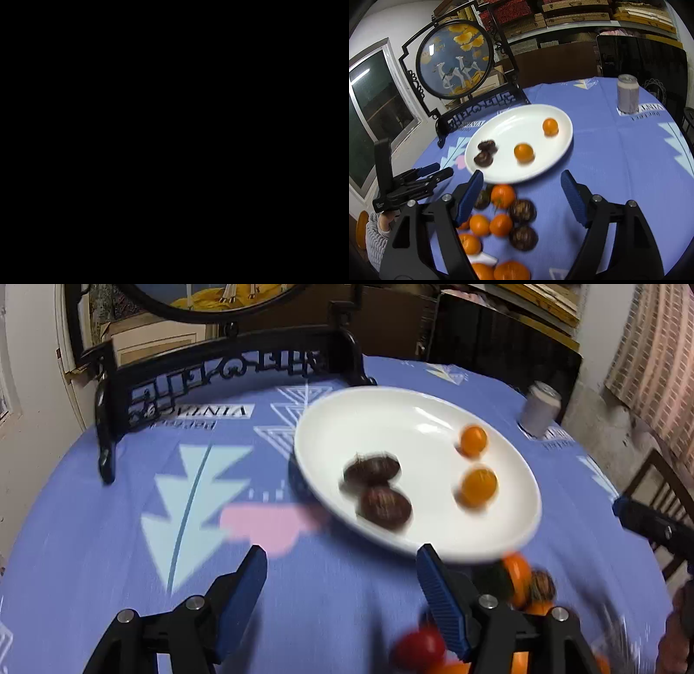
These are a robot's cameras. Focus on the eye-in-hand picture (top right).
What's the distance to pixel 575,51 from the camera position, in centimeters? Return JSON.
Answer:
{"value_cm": 81.3}
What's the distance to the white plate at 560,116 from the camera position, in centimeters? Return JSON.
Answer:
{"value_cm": 30.3}
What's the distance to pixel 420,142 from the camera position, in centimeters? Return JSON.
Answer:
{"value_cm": 107.7}
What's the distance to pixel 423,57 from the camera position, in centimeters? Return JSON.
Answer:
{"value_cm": 31.8}
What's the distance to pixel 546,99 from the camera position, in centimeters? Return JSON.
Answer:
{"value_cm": 45.1}
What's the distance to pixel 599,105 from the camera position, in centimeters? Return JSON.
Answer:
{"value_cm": 32.9}
